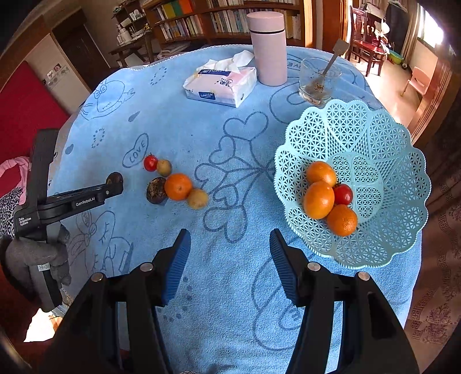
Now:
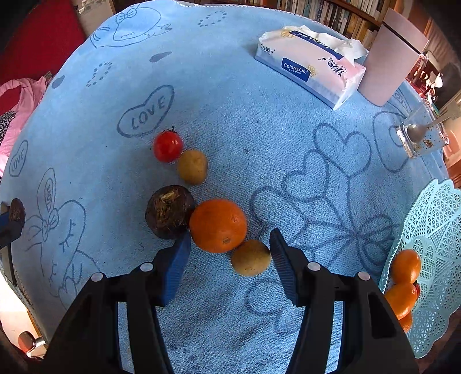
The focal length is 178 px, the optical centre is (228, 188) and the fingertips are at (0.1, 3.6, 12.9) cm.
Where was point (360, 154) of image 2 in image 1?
[258, 124]
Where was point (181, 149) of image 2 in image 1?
[157, 162]
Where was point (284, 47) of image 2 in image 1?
[197, 85]
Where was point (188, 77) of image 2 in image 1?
[152, 125]
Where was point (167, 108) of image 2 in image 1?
[147, 145]
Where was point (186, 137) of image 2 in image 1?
[159, 156]
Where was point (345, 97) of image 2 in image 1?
[241, 95]
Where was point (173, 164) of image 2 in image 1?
[156, 171]
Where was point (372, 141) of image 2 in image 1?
[268, 112]
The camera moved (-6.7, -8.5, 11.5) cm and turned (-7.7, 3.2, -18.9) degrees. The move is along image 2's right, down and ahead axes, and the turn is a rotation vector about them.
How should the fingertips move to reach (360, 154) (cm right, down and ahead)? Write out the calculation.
Match in image 1: (258, 124)
Lens distortion: too large to triangulate
Depth by eye ≈ 14.5 cm
Right of the camera ≈ 13.8 cm
Down from the camera ≈ -3.6 cm
Offset = (right, down, depth) − fingertips = (13.8, -3.6, 14.5) − (0.1, 3.6, 12.9) = (13.7, -7.2, 1.6) cm
Would closing now pinch that exact spot? no
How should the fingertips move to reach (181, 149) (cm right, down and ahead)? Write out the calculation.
Match in image 1: (157, 162)
Lens distortion: too large to triangulate
Depth by eye ≈ 14.4 cm
Right of the camera ≈ -3.9 cm
Down from the camera ≈ -3.3 cm
Offset = (right, down, depth) − fingertips = (-3.9, -3.3, 14.4) − (0.1, 3.6, 12.9) = (-4.0, -6.9, 1.5) cm
Would closing now pinch that exact spot? no
